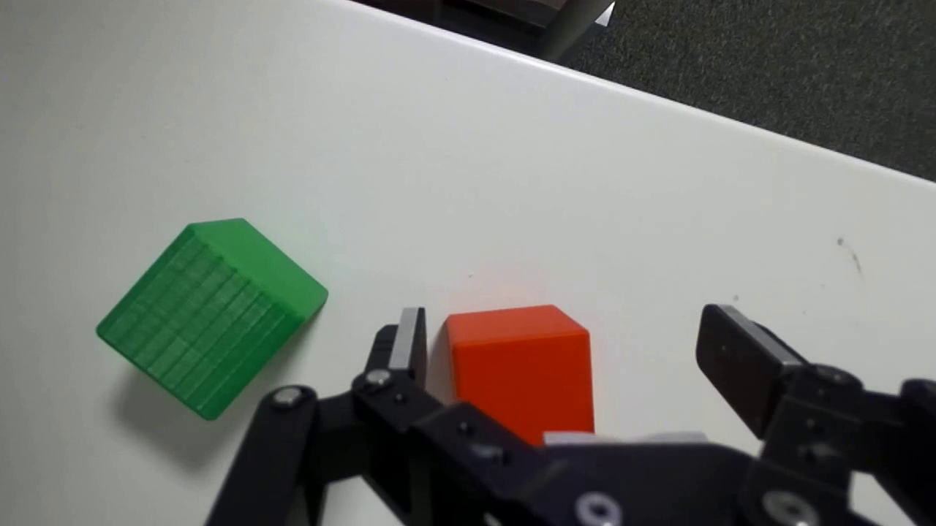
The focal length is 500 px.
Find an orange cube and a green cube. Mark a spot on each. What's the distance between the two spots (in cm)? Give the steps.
Orange cube: pixel (523, 373), depth ≈ 17.5 cm
Green cube: pixel (208, 315), depth ≈ 16.4 cm
Offset in the image plane ≈ 10.7 cm
Depth offset = 17.5 − 16.4 = 1.1 cm
Total distance = √(offset in the image plane² + depth offset²) = √(10.7² + 1.1²) = 10.8 cm
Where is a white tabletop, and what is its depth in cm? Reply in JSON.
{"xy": [585, 204], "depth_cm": 22.2}
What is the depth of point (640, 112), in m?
0.220
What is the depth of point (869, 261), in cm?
23.6
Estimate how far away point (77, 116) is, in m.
0.202
